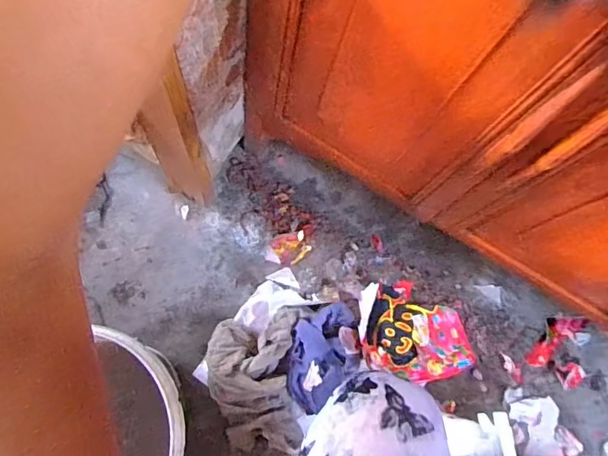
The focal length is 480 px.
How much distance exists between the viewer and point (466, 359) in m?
0.83

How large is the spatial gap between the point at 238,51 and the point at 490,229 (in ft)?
1.26

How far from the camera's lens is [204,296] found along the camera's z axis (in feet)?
2.66

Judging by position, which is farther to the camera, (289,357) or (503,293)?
(503,293)

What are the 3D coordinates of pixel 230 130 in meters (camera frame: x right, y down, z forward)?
(-0.115, -0.149, 0.717)

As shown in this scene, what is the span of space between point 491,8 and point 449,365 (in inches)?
24.08

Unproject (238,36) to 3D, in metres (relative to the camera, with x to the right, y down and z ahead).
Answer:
(-0.079, -0.224, 0.553)

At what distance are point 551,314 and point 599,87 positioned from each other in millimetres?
603

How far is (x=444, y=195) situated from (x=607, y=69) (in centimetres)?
26.6

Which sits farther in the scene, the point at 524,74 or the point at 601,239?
the point at 601,239

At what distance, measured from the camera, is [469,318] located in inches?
33.77

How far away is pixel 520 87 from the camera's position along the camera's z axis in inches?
16.19

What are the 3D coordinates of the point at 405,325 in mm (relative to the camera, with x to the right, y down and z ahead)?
(164, 163, 824)

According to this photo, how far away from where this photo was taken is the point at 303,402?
0.76 metres

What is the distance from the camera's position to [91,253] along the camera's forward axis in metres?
0.80

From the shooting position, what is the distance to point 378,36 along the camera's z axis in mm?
446

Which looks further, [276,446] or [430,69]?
[276,446]

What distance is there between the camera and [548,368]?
2.782 feet

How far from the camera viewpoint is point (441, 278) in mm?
869

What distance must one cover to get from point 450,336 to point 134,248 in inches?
22.07

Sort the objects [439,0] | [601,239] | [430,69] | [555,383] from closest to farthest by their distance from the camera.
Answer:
[439,0] < [430,69] < [601,239] < [555,383]

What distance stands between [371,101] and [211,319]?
1.500 feet

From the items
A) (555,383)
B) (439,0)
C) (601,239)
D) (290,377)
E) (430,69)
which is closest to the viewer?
(439,0)
